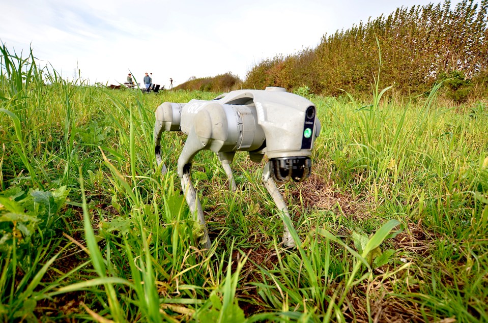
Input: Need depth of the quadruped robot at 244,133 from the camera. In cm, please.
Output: about 76.9 centimeters
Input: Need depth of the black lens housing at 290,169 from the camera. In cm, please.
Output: about 73.2 centimeters
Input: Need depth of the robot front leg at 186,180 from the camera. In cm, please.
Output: about 96.5 centimeters
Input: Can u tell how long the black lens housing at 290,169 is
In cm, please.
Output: about 10.9 centimeters
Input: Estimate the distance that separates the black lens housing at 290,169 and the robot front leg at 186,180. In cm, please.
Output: about 39.4 centimeters
